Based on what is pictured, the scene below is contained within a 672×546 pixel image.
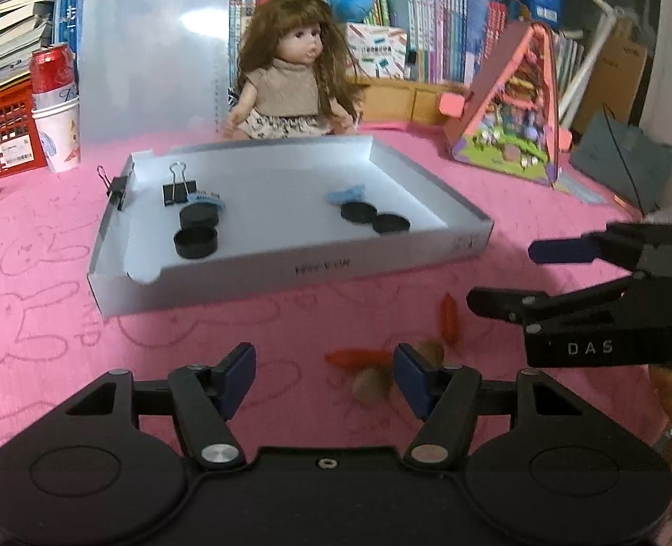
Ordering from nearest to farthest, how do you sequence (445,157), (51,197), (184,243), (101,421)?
(101,421) → (184,243) → (51,197) → (445,157)

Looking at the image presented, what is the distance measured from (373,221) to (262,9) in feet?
1.116

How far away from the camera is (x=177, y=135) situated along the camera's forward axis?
1.417 ft

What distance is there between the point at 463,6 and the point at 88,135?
2.361ft

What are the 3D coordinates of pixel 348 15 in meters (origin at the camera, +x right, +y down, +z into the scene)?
(0.024, -0.428, 0.483)

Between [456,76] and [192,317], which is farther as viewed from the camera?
[456,76]

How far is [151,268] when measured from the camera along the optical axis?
23.4 cm

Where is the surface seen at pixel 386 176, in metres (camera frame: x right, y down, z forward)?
(0.060, -0.116, 0.414)

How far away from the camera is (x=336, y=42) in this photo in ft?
1.467

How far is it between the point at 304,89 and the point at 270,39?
92 mm

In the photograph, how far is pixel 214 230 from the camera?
26.2 cm

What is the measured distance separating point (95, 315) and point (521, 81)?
0.577 m

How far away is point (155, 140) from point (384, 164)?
31.1cm

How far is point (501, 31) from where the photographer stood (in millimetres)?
586

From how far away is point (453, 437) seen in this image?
6.5 centimetres

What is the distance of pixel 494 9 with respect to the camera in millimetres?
554

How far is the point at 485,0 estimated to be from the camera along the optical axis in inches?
21.37

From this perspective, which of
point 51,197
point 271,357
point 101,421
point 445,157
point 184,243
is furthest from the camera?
point 445,157

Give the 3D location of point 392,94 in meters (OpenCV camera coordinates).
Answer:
(0.102, -0.320, 0.581)

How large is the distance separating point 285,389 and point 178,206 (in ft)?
0.701

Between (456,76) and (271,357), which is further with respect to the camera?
(456,76)

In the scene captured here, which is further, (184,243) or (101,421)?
(184,243)

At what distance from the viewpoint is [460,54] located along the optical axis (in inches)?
24.07
